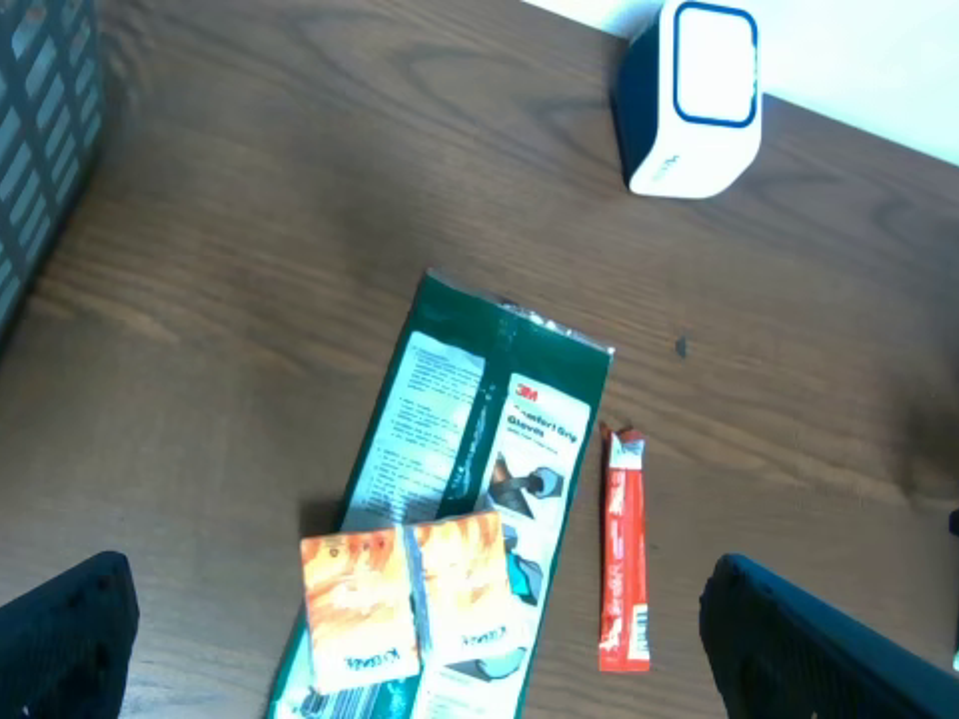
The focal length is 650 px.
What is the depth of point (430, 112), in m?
0.478
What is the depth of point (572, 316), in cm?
45.9
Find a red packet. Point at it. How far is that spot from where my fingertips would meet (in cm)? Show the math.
Where the fingertips would meet: pixel (409, 591), depth: about 9.5 cm
Red packet: pixel (624, 608), depth: about 39.8 cm
Forward = object depth - fingertip depth = 39.8 - 9.5 = 30.3 cm
Right of the fingertips: about 12.9 cm
Down from the fingertips: about 11.8 cm
Distance = sqrt(forward^2 + right^2 + down^2) = sqrt(30.3^2 + 12.9^2 + 11.8^2) = 35.0 cm
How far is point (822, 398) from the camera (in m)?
0.496
